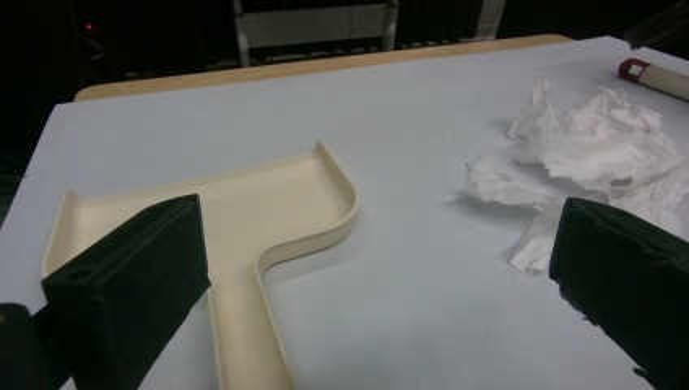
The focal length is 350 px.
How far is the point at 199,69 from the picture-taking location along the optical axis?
1607 mm

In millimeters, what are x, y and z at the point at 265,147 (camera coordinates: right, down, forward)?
(-68, -42, 304)

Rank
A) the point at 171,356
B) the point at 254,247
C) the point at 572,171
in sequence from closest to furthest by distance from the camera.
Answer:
1. the point at 171,356
2. the point at 254,247
3. the point at 572,171

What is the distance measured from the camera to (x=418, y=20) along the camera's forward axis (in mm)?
2378

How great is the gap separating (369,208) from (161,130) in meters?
0.209

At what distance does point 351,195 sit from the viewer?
0.794ft

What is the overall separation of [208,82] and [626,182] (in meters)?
0.446

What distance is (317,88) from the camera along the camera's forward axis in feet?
1.311

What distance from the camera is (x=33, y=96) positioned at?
109.4 centimetres

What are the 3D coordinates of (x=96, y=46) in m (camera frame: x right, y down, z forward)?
(-1.170, -0.703, 1.649)

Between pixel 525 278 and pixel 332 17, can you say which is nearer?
pixel 525 278

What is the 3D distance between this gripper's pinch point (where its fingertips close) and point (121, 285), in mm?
72

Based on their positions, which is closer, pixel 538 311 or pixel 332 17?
pixel 538 311

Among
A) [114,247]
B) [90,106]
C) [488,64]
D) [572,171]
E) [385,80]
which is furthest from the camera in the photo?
[488,64]

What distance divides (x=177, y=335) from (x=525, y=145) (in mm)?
307

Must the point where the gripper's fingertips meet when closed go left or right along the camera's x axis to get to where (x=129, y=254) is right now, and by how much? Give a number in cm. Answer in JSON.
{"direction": "left", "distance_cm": 4.8}

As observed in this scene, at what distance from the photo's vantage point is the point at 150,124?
0.327 meters

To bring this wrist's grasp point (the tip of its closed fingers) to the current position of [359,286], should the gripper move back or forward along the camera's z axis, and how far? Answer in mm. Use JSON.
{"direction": "forward", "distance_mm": 82}

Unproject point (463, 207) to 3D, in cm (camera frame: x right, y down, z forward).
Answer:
(8.4, 0.8, 25.0)

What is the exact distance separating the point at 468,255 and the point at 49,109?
1428 mm

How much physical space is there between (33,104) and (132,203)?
1.236 m

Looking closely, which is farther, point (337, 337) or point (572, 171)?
point (572, 171)

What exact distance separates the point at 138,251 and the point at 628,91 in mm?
539

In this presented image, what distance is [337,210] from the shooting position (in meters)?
0.243

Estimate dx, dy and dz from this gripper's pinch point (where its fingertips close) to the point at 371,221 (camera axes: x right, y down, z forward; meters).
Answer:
(0.008, 0.010, 0.122)

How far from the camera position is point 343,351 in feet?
0.547

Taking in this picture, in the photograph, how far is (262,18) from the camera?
1.624 metres
